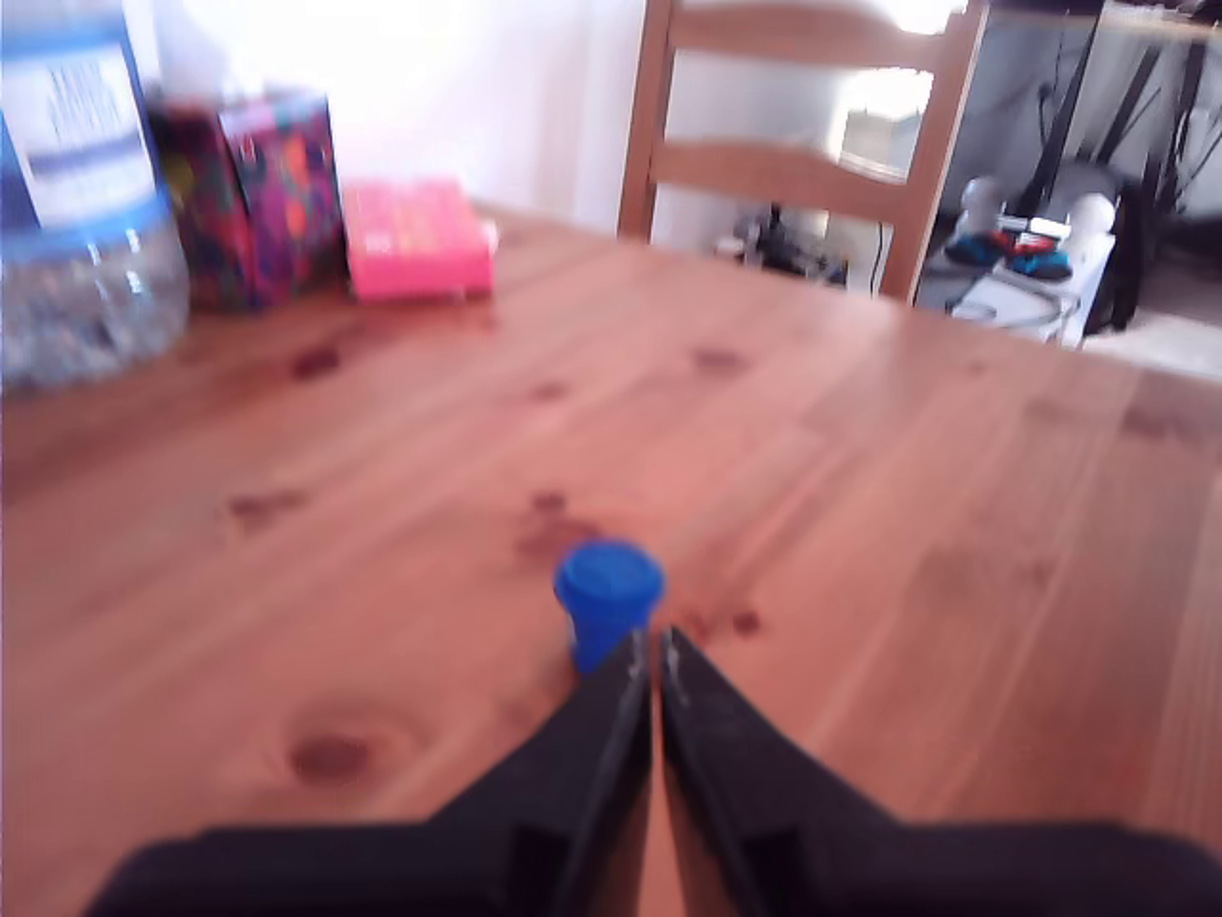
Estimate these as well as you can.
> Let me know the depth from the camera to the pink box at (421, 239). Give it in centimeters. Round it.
57 cm.
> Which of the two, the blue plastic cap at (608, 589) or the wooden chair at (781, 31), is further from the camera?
The wooden chair.
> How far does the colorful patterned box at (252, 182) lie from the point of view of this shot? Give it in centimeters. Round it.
51 cm.
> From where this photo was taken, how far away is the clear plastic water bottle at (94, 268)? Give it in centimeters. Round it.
44 cm.
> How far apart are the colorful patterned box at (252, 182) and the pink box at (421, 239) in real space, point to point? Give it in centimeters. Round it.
11 cm.
